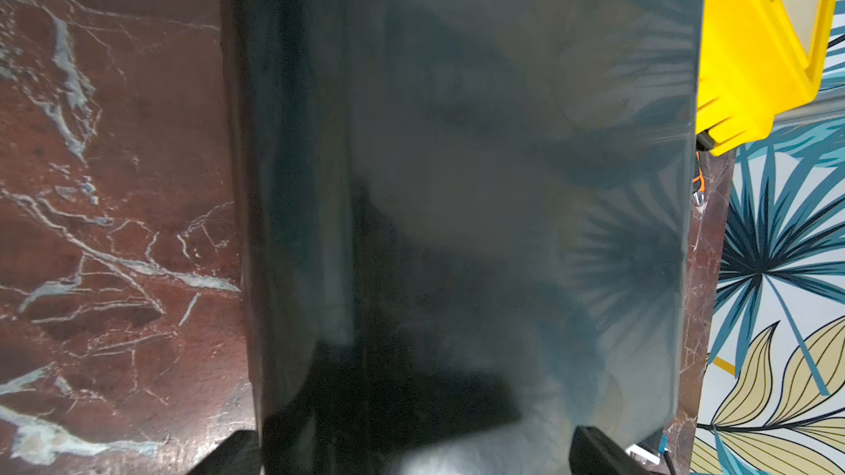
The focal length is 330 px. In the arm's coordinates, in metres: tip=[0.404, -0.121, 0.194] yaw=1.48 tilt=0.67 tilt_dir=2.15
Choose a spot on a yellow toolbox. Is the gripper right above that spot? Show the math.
Yellow toolbox: at (766, 28)
Spot straight below the gripper: (414, 441)
Gap right in the picture ~ 0.224 m
Gap up in the picture ~ 0.164 m
Picture right, in the arm's axes = (cos(yaw), sin(yaw)) = (cos(1.48), sin(1.48)) = (0.091, 0.996)
Picture up, in the arm's axes = (-sin(yaw), cos(yaw)) = (-0.996, 0.091)
Move = gap right * picture right + gap up * picture up = 0.224 * (0.091, 0.996) + 0.164 * (-0.996, 0.091) = (-0.143, 0.238) m
New position = tip + move = (0.404, -0.121) + (-0.143, 0.238) = (0.261, 0.117) m
Length of the move = sqrt((-0.143)**2 + 0.238**2) = 0.278 m
Lined up (within 0.02 m)? 0.278 >= 0.02, so no
